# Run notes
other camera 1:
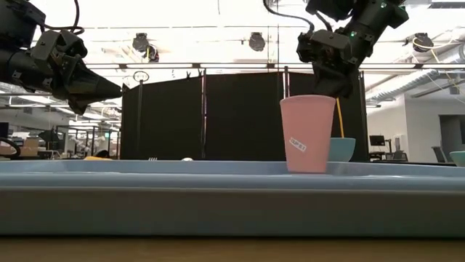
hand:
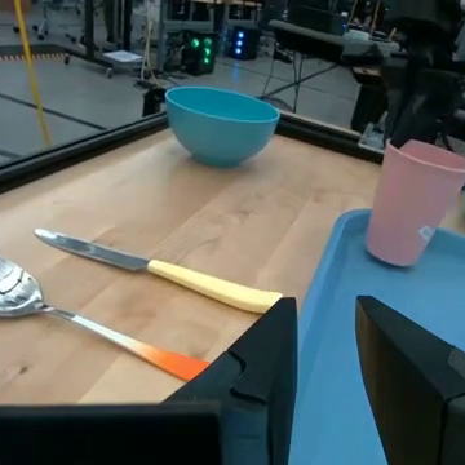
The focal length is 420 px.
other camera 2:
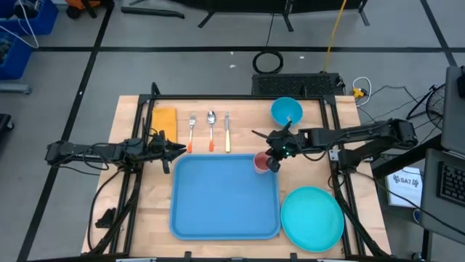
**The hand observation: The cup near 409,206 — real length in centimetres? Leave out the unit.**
12.2

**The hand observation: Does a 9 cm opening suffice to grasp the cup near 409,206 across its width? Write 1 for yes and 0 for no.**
1

